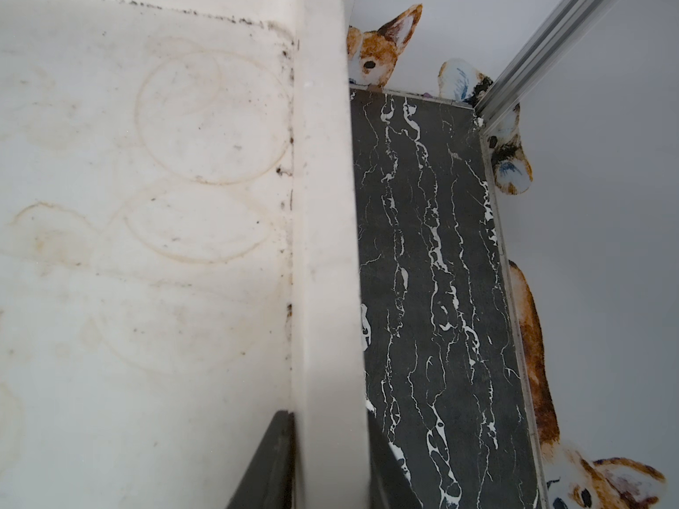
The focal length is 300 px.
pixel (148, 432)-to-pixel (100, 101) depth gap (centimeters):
2.5
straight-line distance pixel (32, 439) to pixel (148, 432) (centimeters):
3.2
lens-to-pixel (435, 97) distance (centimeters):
53.1
